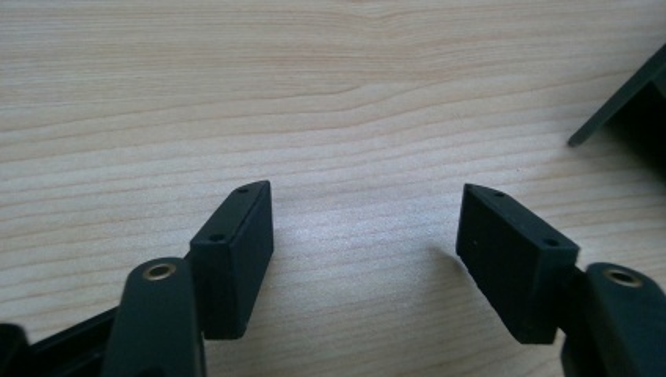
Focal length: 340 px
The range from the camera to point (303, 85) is 14.5 cm.
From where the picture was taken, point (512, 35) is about 17.1 cm away.
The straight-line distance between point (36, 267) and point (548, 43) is 23.1 cm.
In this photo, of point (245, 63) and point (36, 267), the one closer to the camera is point (36, 267).
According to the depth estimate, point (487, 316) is 10.2 cm from the camera.
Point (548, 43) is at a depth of 17.0 cm.
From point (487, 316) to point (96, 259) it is 12.0 cm.
